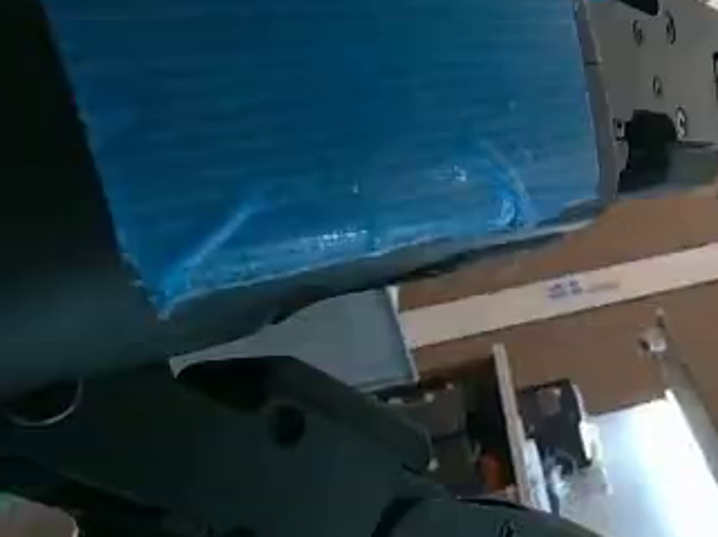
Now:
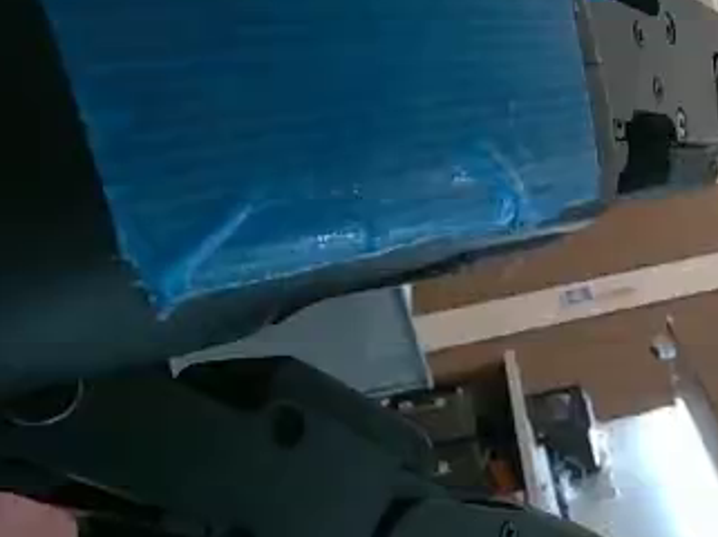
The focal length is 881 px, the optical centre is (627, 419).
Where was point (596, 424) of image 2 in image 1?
[586, 418]
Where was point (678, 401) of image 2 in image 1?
[669, 395]
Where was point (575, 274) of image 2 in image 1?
[565, 268]
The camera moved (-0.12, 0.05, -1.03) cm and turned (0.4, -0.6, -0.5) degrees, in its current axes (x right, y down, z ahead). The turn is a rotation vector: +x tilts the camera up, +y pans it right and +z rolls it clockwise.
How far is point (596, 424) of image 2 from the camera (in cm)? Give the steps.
Same point in image 1: (586, 418)
Lens distortion: small
Without the rotation = (586, 418) rotated by (-0.4, 0.6, 0.5) degrees = (595, 424)
Shift in x = 595 - 596 = -1 px, too small to triangulate
Estimated depth ≈ 328.7 cm
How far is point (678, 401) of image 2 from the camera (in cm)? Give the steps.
Same point in image 1: (669, 395)
Lens distortion: small
Without the rotation = (669, 395) rotated by (-0.4, 0.6, 0.5) degrees = (678, 402)
Shift in y = 402 - 401 = 1 px, too small to triangulate
Estimated depth ≈ 330.0 cm
